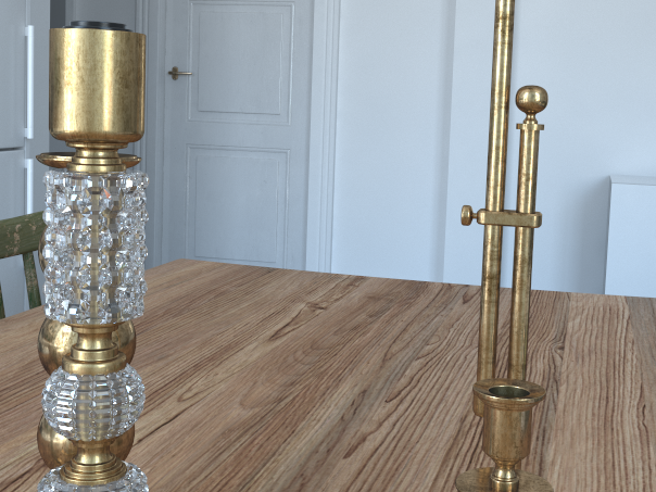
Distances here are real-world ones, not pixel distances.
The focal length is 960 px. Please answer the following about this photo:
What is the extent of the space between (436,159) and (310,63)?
78 centimetres

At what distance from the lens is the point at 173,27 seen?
4808 millimetres

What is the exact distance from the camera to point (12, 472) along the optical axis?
73cm

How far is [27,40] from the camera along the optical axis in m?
3.10

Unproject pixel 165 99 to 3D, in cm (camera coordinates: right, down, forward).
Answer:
(-82, -74, 487)

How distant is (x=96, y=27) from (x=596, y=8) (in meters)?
4.15

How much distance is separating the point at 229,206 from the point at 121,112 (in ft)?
14.7

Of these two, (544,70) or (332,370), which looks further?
(544,70)

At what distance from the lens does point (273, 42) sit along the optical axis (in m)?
4.68

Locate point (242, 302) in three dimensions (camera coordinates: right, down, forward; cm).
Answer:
(-12, 8, 135)

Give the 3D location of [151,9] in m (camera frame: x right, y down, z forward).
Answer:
(-0.87, -1.17, 4.74)

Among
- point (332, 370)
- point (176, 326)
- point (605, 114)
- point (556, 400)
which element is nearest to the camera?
point (556, 400)

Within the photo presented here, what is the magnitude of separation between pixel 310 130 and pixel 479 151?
2.83 feet

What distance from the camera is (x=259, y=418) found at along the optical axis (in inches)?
33.9

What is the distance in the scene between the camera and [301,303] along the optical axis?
135cm

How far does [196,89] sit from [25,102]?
1.72 m

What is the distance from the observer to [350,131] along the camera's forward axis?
15.0 ft

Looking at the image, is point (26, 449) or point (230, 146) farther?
point (230, 146)

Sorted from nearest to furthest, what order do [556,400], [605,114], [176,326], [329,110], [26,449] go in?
1. [26,449]
2. [556,400]
3. [176,326]
4. [605,114]
5. [329,110]

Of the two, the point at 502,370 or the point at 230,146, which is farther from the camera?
the point at 230,146

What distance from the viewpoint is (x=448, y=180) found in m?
4.28

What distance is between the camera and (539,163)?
14.3 ft

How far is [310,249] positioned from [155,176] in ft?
2.87
